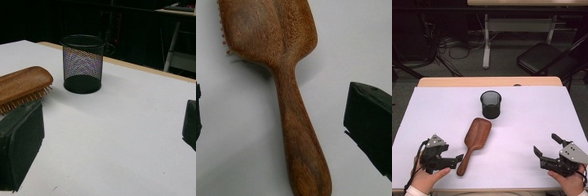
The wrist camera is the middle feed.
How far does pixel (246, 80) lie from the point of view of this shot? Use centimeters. About 18.3 centimeters.
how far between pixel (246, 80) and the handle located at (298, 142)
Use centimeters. About 7.4 centimeters.
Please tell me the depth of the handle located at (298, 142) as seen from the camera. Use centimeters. About 14.9 centimeters.
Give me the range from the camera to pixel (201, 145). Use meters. About 0.148 meters.
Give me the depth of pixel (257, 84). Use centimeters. About 18.6 centimeters.
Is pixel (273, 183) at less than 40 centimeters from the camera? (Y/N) Y.
